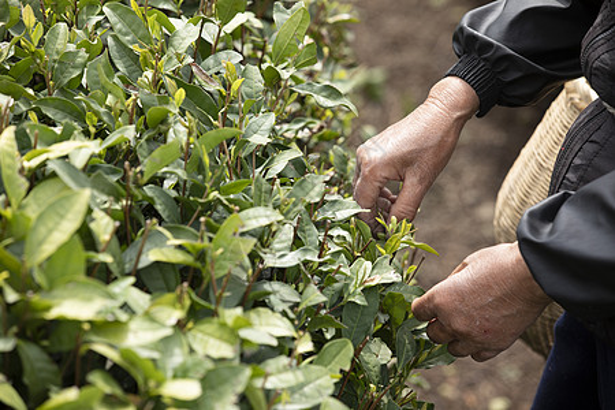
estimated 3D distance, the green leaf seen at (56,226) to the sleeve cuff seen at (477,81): 55.4 centimeters
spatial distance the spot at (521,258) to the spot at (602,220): 8.5 centimeters
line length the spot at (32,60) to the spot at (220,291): 29.3 centimeters
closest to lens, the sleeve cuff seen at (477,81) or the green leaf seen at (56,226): the green leaf
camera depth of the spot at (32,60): 92.4 centimeters
